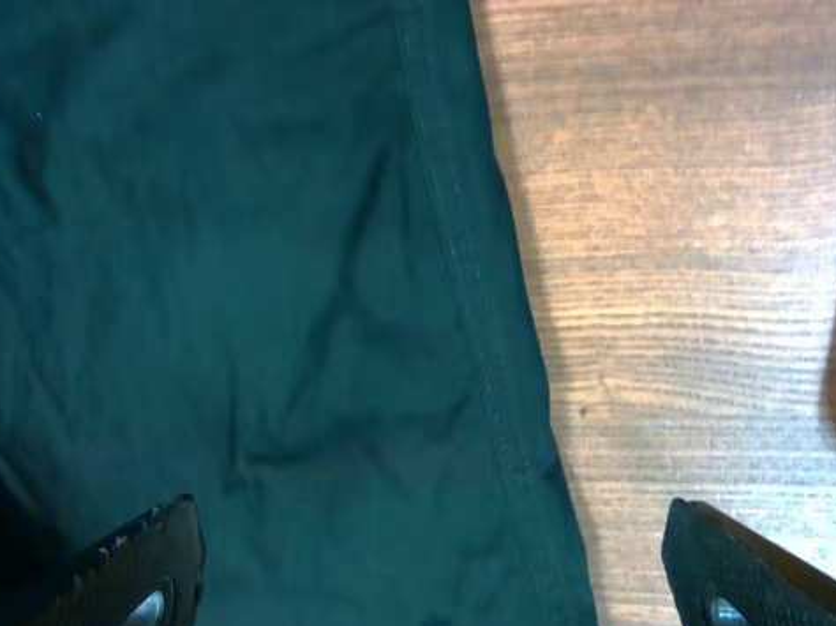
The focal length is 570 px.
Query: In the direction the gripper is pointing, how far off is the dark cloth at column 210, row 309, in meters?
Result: 0.117 m.
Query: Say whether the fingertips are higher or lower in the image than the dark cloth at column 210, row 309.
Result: Lower.
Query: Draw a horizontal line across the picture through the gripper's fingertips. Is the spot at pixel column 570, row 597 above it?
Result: No.
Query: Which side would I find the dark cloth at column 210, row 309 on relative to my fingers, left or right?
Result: Left.
